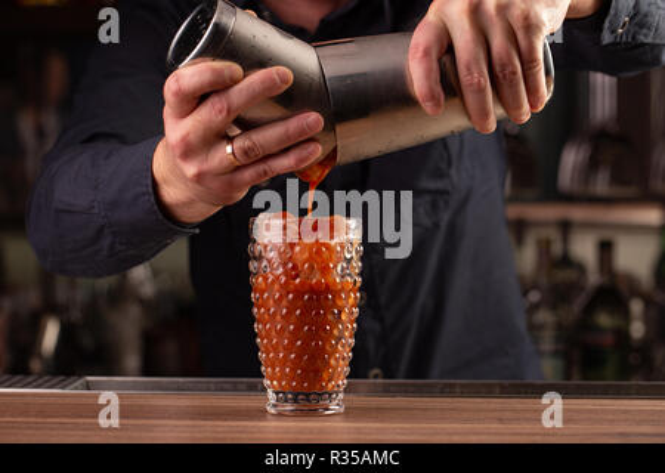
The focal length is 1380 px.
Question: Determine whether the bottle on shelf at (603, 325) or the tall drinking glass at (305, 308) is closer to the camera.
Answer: Should be the tall drinking glass.

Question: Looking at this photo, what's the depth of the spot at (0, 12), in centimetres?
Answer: Close to 216.3 cm.

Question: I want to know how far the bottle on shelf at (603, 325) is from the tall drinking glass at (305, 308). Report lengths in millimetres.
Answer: Somewhere around 1093 mm.

